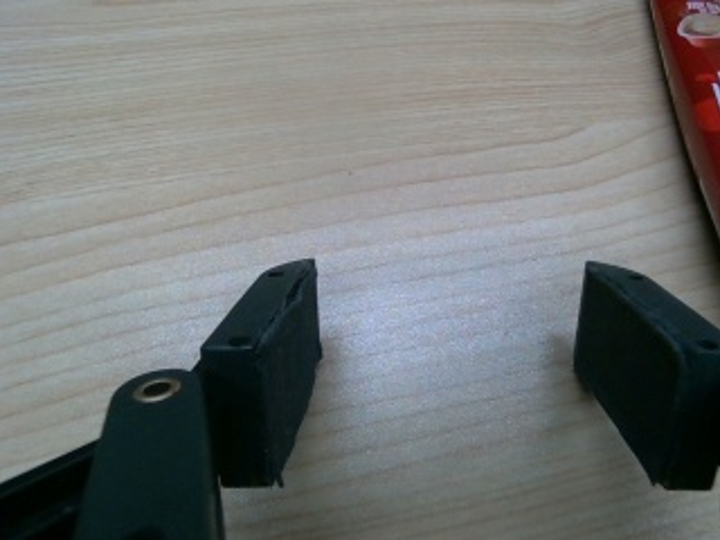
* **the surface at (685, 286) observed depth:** 11.2 centimeters
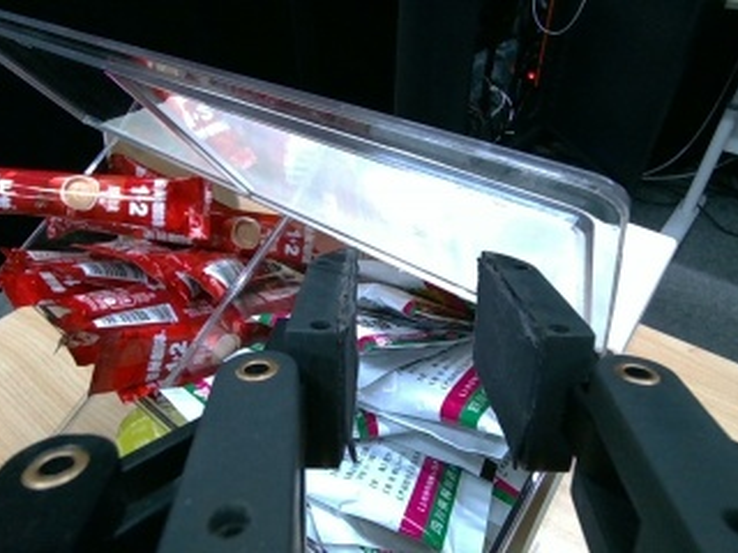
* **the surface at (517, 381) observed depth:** 8.4 centimeters
